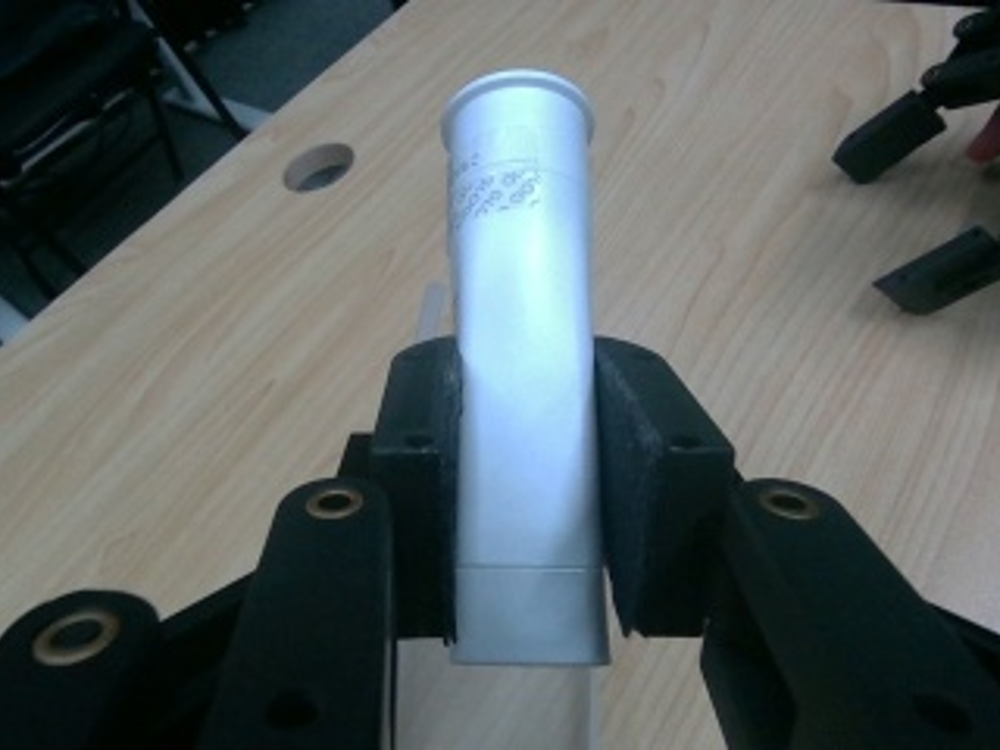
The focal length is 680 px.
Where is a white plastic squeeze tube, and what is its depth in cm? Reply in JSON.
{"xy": [529, 601], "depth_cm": 9.0}
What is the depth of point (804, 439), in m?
0.25
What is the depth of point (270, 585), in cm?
6.1
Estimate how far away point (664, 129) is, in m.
0.38
